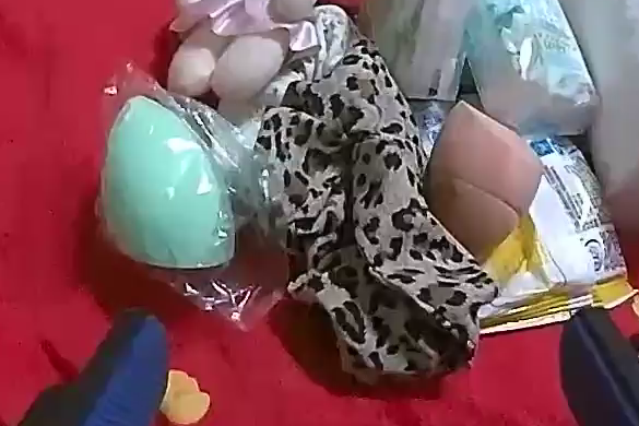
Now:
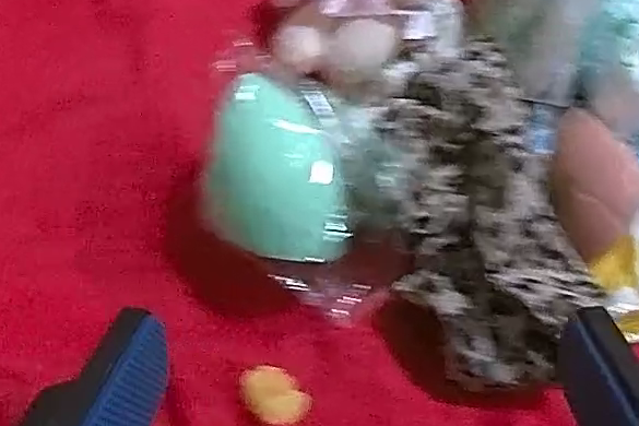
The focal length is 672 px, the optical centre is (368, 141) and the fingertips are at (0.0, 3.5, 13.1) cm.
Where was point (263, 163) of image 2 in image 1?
[149, 179]
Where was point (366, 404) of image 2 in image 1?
[268, 401]
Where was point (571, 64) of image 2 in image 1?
[454, 59]
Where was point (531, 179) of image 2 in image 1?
[408, 173]
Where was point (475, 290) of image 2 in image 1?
[359, 284]
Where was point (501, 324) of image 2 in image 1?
[387, 316]
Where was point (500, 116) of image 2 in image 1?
[379, 115]
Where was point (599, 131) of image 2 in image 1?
[483, 121]
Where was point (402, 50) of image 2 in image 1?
[290, 62]
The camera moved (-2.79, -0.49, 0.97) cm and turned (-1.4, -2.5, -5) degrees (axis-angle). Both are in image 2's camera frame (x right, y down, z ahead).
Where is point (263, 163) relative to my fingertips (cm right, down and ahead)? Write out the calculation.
Match in image 1: (149, 179)
Lens distortion: too large to triangulate
Estimated depth ≈ 18.5 cm
Right of the camera = (x - centre x) * depth / focal length = (263 - 368) * 18.5 / 672 = -2.9 cm
Down from the camera = (y - centre y) * depth / focal length = (163 - 141) * 18.5 / 672 = 0.6 cm
From the fingertips = (right, down, depth) - fingertips = (-2.9, 0.6, 18.5) - (0.0, 3.5, 13.1) = (-2.9, -2.9, 5.4) cm
Between the fingers? no
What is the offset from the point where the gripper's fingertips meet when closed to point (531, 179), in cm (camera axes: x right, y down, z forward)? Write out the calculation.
Match in image 1: (408, 173)
Lens distortion: small
With the camera's turn undone = (408, 173) rotated by (1.4, 2.5, 5) degrees = (435, 161)
Shift in x = 435 - 531 = -96 px
Pixels from centre = 435 - 368 = 67 px
Depth = (focal length * move right - pixels from centre * move ahead) / shift = (672 * (-2.79) - 67 * 0.97) / (-96) = (-1874.88 - 64.99) / (-96) = -1939.87 / (-96) = 20.2 cm
Right of the camera = (x - centre x) * depth / focal length = (531 - 368) * 20.2 / 672 = 4.9 cm
Down from the camera = (y - centre y) * depth / focal length = (179 - 141) * 20.2 / 672 = 1.1 cm
From the fingertips = (right, down, depth) - fingertips = (4.9, 1.1, 20.2) - (0.0, 3.5, 13.1) = (4.9, -2.4, 7.1) cm
Between the fingers? no
